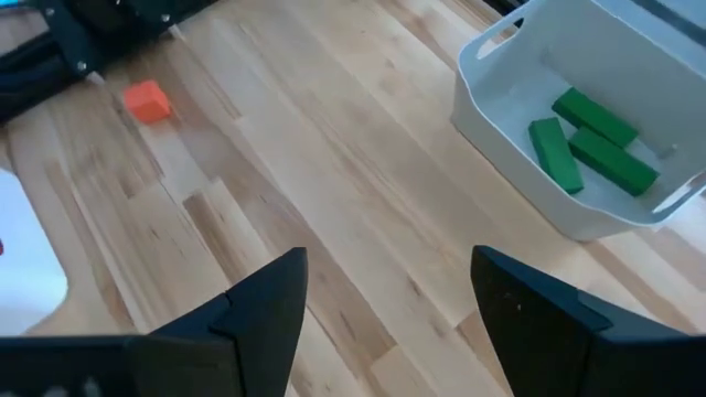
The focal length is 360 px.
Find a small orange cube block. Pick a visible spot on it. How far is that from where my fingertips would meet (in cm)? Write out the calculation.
Where the fingertips would meet: pixel (395, 260), depth ≈ 10.9 cm
Small orange cube block: pixel (146, 97), depth ≈ 36.5 cm
Forward = object depth - fingertip depth = 36.5 - 10.9 = 25.6 cm
Right of the fingertips ≈ -23.1 cm
Down from the fingertips ≈ -12.3 cm
Straight-line distance = √(forward² + right² + down²) = √(25.6² + (-23.1)² + (-12.3)²) = 36.6 cm
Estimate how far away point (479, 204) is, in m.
0.332
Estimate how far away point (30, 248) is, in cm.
31.0
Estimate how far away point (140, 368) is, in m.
0.038
